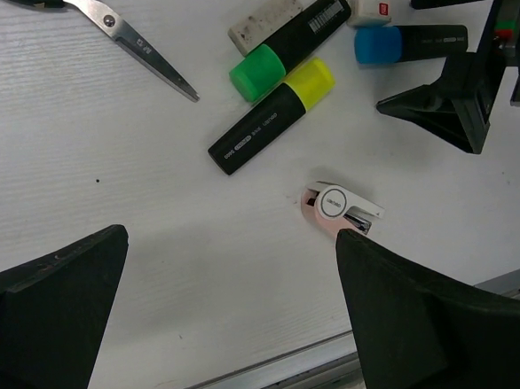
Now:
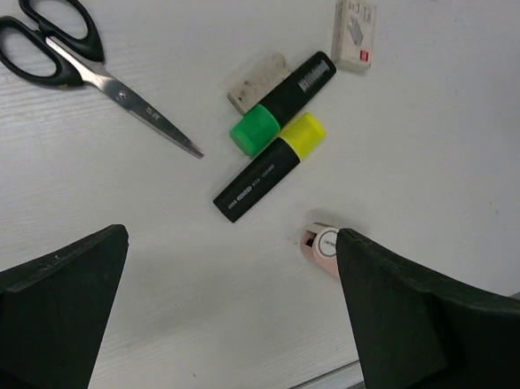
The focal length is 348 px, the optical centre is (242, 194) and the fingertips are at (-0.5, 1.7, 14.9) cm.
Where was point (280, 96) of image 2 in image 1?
[288, 35]
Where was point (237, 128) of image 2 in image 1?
[238, 69]
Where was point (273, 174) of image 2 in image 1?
[276, 124]
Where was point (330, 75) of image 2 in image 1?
[344, 18]
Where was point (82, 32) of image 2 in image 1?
out of view
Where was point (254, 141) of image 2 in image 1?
[256, 85]
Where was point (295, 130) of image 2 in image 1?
[302, 76]
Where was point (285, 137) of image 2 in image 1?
[291, 83]
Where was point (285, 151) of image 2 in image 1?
[290, 99]
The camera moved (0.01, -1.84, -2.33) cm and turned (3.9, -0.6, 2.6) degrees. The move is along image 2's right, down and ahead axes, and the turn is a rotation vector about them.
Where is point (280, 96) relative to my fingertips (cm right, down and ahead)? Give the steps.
In image 1: (288, 35)
Lens distortion: small
Without the rotation = (288, 35) rotated by (-3.9, 0.6, -2.6) degrees = (284, 61)
Shift in y = 61 - 96 = -35 px
Pixels from centre = 61 - 194 = -133 px
Depth = (focal length * move down - pixels from centre * move ahead) / shift = (348 * (-1.84) - (-133) * (-2.33)) / (-35) = (-640.32 - 309.89) / (-35) = -950.21 / (-35) = 27.1 cm
Right of the camera = (x - centre x) * depth / focal length = (280 - 242) * 27.1 / 348 = 3.0 cm
Down from the camera = (y - centre y) * depth / focal length = (96 - 194) * 27.1 / 348 = -7.6 cm
Offset = (right, down, depth) - fingertips = (3.0, -7.6, 27.1) - (-0.5, 1.7, 14.9) = (3.5, -9.3, 12.2) cm
If I closed now, would that point be between the fingertips? no
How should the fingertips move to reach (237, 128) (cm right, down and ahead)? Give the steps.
In image 1: (238, 69)
Lens distortion: small
Without the rotation = (238, 69) rotated by (-3.9, 0.6, -2.6) degrees = (237, 95)
Shift in y = 95 - 128 = -33 px
Pixels from centre = 95 - 194 = -99 px
Depth = (focal length * move down - pixels from centre * move ahead) / shift = (348 * (-1.84) - (-99) * (-2.33)) / (-33) = (-640.32 - 230.67) / (-33) = -870.99 / (-33) = 26.4 cm
Right of the camera = (x - centre x) * depth / focal length = (237 - 242) * 26.4 / 348 = -0.4 cm
Down from the camera = (y - centre y) * depth / focal length = (128 - 194) * 26.4 / 348 = -5.0 cm
Offset = (right, down, depth) - fingertips = (-0.4, -5.0, 26.4) - (-0.5, 1.7, 14.9) = (0.1, -6.7, 11.5) cm
If I closed now, would that point be between the fingertips? no
